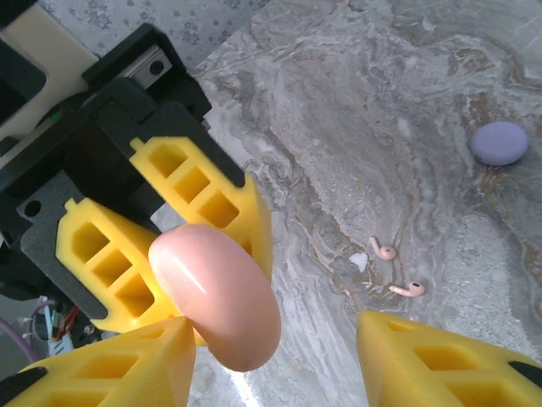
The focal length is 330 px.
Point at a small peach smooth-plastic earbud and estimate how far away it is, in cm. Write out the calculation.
Location: (384, 252)
Edge pixels: (371, 244), (394, 257)
Size in the image = sqrt((394 - 371)**2 + (257 - 244)**2) = 26 px
True size ~ 2.7 cm
Depth = focal length * true size / size in the image = 330 * 2.7 / 26 = 34.3 cm
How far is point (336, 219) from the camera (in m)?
0.393
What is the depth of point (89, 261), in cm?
10.4
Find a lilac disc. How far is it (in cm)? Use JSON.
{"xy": [500, 143], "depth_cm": 33.6}
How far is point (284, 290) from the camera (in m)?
0.380
